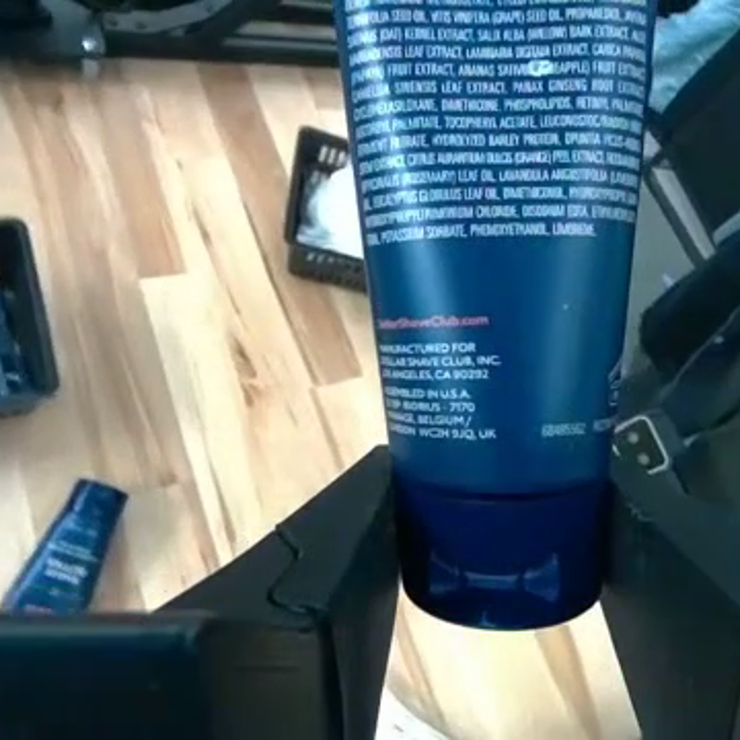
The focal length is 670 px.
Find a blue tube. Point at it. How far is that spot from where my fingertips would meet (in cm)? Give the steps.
Where the fingertips would meet: at (495, 492), depth ~ 11.0 cm
Blue tube: at (52, 588), depth ~ 33.4 cm
Ahead = object depth - fingertip depth = 33.4 - 11.0 = 22.4 cm
Right of the fingertips ~ -20.3 cm
Down from the fingertips ~ 8.9 cm
Distance = sqrt(ahead**2 + right**2 + down**2) = sqrt(22.4**2 + (-20.3)**2 + 8.9**2) = 31.5 cm
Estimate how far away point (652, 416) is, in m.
0.518
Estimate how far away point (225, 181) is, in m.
0.514
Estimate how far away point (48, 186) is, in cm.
45.1
